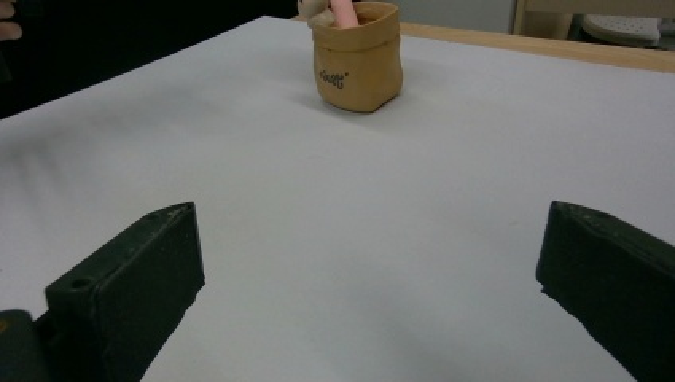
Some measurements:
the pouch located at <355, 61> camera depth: 28.8 centimetres
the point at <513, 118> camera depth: 27.3 centimetres
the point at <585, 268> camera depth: 7.6 centimetres
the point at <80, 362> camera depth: 5.7 centimetres
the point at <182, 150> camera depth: 32.7 centimetres
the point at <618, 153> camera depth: 22.3 centimetres
